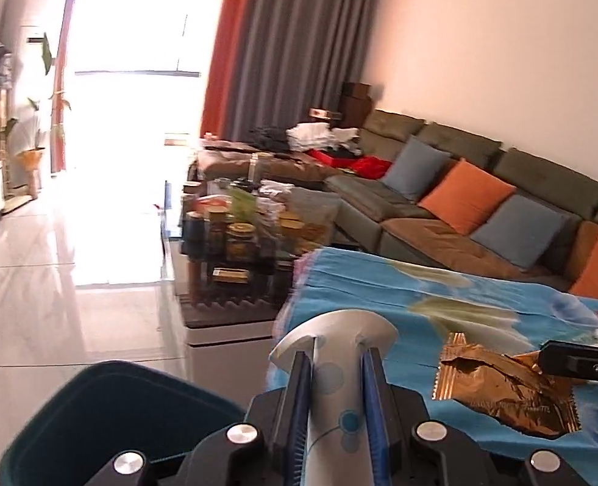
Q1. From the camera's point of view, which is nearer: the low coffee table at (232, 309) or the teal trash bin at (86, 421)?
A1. the teal trash bin

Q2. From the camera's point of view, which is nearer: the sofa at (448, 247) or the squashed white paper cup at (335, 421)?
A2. the squashed white paper cup

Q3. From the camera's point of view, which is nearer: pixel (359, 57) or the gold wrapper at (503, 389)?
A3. the gold wrapper at (503, 389)

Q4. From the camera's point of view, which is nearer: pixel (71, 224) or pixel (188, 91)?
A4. pixel (71, 224)

